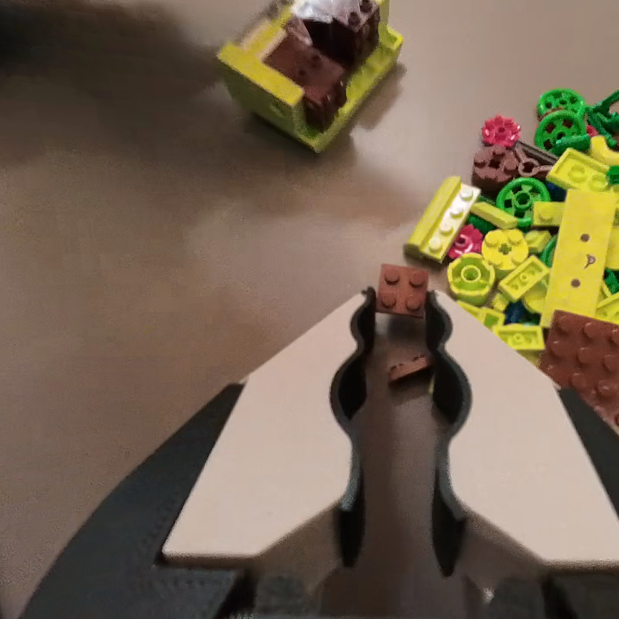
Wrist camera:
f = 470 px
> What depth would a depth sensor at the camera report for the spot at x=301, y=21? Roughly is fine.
About 18 cm
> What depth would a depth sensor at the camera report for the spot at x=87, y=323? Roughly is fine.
About 19 cm
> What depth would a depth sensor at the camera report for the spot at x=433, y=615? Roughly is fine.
About 12 cm
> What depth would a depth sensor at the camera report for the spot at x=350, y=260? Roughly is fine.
About 17 cm
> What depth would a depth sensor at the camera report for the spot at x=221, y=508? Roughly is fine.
About 7 cm
